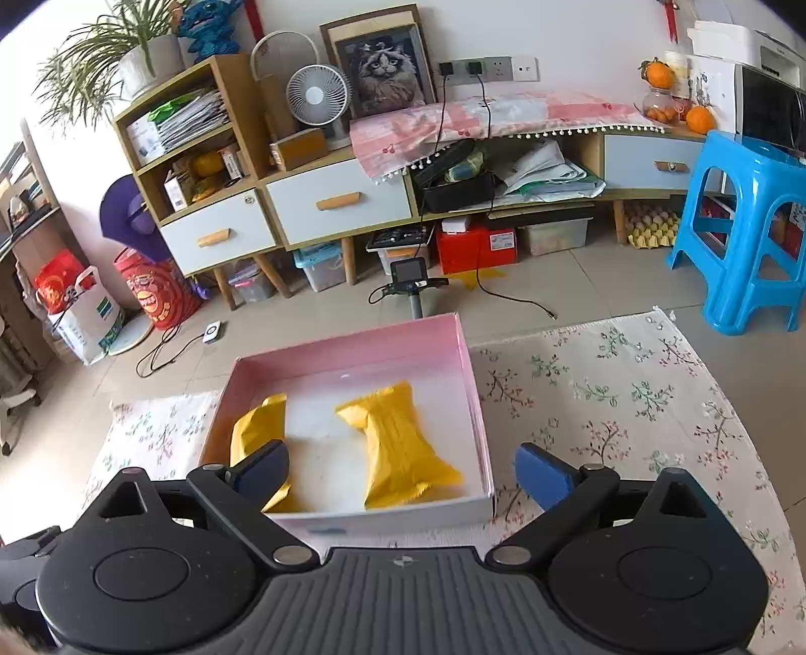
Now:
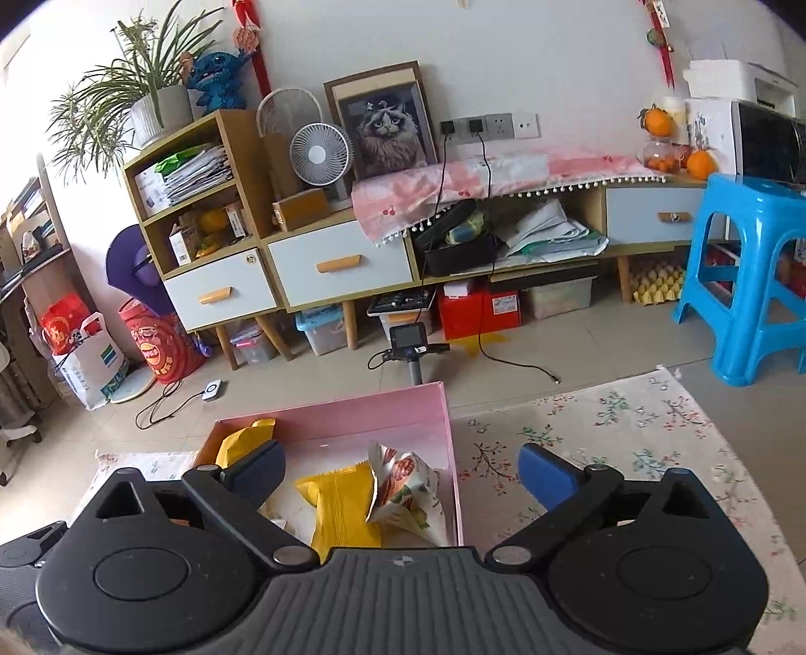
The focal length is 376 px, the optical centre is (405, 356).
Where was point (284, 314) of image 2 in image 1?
[282, 252]
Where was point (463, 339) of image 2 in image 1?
[461, 274]
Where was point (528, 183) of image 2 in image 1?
[527, 125]
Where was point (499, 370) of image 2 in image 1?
[497, 304]
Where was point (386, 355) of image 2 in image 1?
[386, 289]
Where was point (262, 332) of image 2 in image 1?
[261, 271]
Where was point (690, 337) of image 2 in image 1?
[682, 283]
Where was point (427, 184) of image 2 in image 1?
[427, 123]
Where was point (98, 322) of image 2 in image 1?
[93, 276]
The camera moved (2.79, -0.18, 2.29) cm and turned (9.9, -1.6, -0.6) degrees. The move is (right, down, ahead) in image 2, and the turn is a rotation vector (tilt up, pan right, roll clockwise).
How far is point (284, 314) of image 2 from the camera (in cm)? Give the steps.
Match in image 1: (282, 252)
Lens distortion: too large to triangulate
Depth by eye ≈ 115.3 cm
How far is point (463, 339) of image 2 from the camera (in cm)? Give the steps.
Match in image 1: (461, 274)
Lens distortion: small
With the camera's turn undone = (461, 274) rotated by (-9.9, 1.6, 0.6) degrees = (471, 341)
Parallax in x = 471 - 463 = 8 px, too small to triangulate
Depth by eye ≈ 106.4 cm
